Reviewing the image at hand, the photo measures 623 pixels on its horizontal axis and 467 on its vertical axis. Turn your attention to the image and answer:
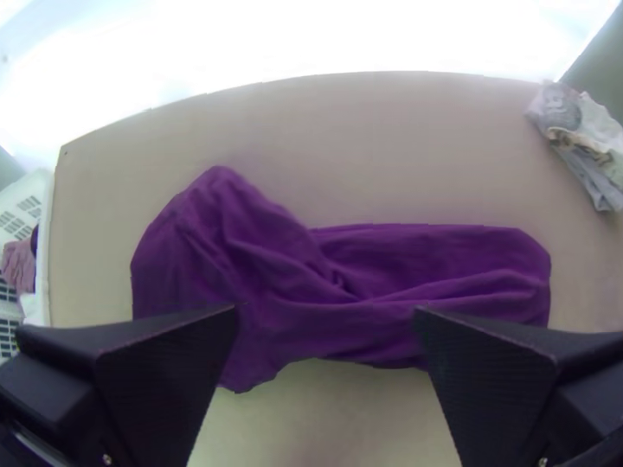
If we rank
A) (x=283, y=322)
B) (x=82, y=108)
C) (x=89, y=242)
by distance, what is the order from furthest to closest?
1. (x=82, y=108)
2. (x=89, y=242)
3. (x=283, y=322)

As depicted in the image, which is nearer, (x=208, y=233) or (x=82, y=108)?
(x=208, y=233)

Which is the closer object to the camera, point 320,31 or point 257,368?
point 257,368

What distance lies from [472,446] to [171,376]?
0.283 ft

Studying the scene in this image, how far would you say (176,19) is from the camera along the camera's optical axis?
17.67 inches

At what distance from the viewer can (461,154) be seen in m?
0.424

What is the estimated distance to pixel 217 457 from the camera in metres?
0.270

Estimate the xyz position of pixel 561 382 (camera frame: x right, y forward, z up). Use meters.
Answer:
(0.048, 0.037, -0.029)

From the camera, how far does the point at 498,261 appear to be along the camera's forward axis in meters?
0.347

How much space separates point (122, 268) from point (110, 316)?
67 mm

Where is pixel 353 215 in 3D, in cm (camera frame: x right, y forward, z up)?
(5.4, 37.9, 2.3)

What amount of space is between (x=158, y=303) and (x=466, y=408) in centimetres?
29.8

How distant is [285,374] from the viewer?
1.022ft

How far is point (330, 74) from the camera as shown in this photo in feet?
1.531

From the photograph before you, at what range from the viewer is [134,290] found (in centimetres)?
28.2

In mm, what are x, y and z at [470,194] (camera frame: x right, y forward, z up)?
(237, 400, 60)

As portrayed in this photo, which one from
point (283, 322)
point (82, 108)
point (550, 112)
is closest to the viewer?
point (283, 322)

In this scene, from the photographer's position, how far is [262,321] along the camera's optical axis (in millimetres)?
280

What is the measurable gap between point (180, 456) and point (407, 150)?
441 millimetres

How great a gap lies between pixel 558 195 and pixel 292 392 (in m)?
0.557

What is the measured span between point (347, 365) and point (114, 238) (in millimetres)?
353

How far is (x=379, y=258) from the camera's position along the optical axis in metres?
0.337

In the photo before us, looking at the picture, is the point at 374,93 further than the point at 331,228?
Yes
